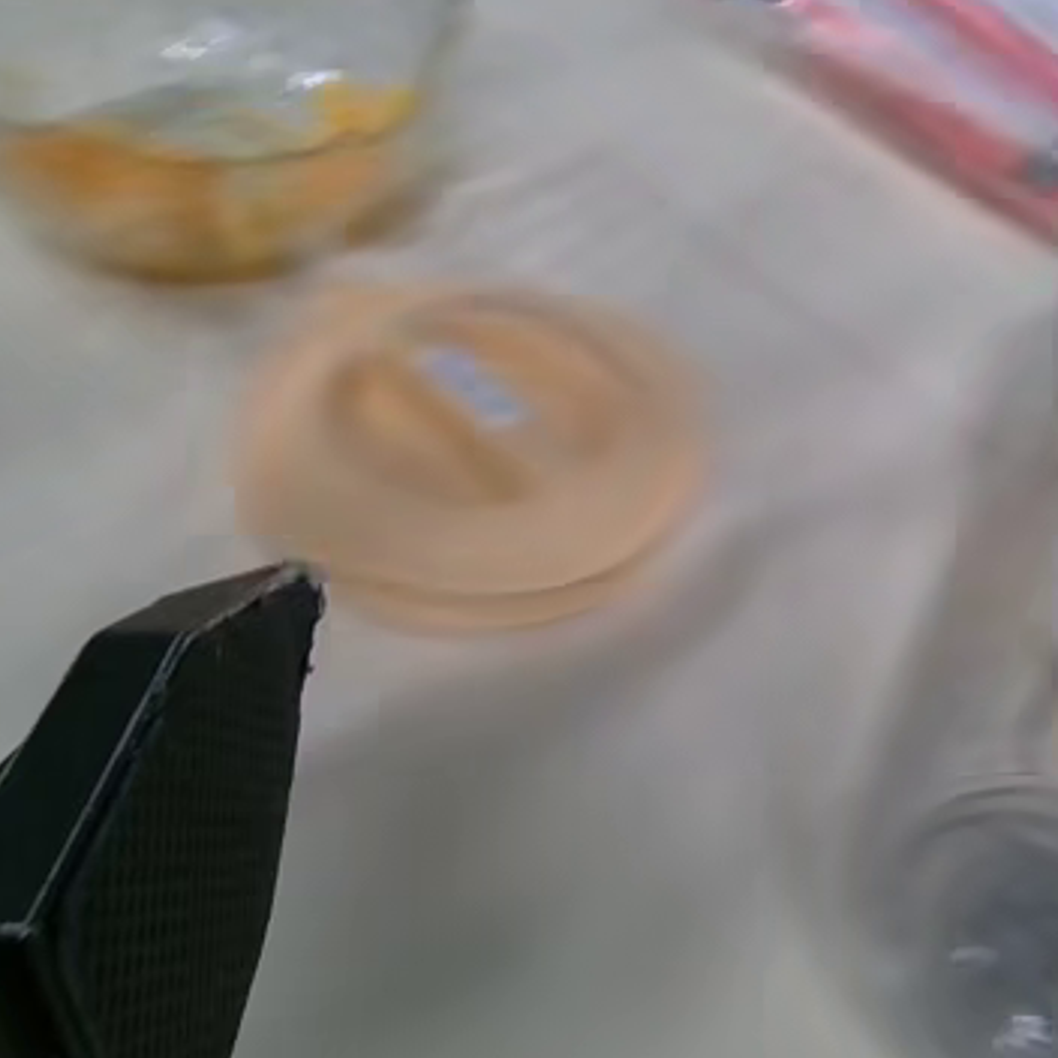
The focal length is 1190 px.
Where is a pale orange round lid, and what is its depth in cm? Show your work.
Position in the image: (467, 443)
Endpoints: (242, 442), (701, 469)
Apparent size = √((701 − 242)² + (469 − 442)²) = 460 px
Real size ≈ 12.7 cm
Depth = focal length × real size / apparent size = 1190 × 12.7 / 460 = 32.9 cm
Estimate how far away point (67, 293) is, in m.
0.38
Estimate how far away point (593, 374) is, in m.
0.36
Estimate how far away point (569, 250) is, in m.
0.43
